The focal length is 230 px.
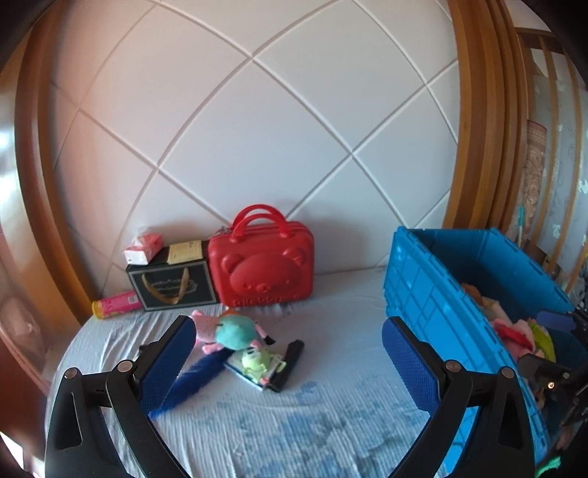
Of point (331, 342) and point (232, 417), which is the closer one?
point (232, 417)

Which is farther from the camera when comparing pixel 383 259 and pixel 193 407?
pixel 383 259

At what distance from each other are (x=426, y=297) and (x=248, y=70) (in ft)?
2.321

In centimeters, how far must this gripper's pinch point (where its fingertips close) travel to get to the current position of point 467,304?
31.7

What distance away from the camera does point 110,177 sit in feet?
1.761

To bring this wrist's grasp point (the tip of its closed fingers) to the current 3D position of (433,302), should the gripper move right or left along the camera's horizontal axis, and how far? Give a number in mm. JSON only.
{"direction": "right", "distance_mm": 259}

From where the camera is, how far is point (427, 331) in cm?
35.7

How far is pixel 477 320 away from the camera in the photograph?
0.241 m

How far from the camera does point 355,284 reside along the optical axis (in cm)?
79.5

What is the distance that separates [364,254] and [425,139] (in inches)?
20.21

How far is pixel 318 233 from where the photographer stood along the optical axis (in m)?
0.777

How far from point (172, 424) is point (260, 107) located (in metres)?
0.840

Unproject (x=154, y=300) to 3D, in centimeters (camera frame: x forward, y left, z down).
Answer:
(63.7, 44.7, 16.0)

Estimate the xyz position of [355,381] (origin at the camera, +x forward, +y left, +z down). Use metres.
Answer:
(0.473, -0.158, 0.318)

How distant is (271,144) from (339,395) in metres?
0.685

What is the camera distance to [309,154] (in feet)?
2.089

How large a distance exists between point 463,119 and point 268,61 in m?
0.700

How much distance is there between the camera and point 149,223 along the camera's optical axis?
2.128 feet

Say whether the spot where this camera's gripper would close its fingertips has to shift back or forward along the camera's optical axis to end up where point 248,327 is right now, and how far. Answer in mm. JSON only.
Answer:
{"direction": "forward", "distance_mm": 380}

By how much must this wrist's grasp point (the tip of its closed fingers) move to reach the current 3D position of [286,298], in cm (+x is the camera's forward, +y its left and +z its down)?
(55.2, 1.4, 11.0)

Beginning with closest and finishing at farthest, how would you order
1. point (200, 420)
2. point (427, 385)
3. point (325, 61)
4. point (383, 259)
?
1. point (427, 385)
2. point (200, 420)
3. point (325, 61)
4. point (383, 259)

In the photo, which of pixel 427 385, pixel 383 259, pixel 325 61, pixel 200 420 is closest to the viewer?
pixel 427 385

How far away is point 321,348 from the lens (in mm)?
568

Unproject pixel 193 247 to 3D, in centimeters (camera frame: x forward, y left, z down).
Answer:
(64.6, 29.7, -1.2)

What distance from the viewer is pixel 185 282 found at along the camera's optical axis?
0.623 meters

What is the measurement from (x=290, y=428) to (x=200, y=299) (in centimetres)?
47.7

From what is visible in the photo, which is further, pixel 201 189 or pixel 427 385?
pixel 201 189
